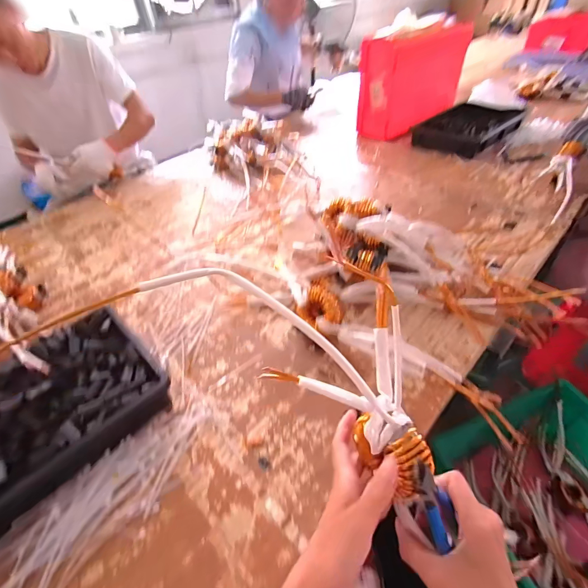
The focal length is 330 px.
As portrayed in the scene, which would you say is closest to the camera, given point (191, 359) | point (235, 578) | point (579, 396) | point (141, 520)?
point (235, 578)

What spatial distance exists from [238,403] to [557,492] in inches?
32.91

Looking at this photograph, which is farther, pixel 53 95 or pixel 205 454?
pixel 53 95

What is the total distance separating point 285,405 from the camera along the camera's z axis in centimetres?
47.8

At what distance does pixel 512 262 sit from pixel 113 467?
758mm

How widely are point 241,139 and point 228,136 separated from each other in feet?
0.155

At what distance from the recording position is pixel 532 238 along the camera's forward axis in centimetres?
68.3

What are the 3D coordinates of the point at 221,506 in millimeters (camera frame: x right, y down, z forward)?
(-88, 253, 396)

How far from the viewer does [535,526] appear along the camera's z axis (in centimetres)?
72.2

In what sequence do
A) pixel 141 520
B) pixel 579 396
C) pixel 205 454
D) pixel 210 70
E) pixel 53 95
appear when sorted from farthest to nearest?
pixel 210 70, pixel 53 95, pixel 579 396, pixel 205 454, pixel 141 520

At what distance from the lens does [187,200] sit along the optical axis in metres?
0.996

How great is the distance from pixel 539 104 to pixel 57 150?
5.961 ft

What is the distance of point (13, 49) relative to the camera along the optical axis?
0.876 meters

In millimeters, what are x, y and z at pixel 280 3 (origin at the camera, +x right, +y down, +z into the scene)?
(-54, -1096, 1213)

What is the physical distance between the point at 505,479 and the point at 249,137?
1.223 meters

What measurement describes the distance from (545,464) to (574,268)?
1.916ft

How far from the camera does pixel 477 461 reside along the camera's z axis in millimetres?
853

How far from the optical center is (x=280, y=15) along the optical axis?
1262 mm

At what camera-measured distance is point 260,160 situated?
3.197 feet

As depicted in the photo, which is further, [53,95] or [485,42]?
[485,42]

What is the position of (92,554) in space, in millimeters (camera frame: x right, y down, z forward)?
(-226, 290, 371)

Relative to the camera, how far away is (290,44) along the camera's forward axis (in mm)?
1362

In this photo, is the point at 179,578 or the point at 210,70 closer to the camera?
the point at 179,578
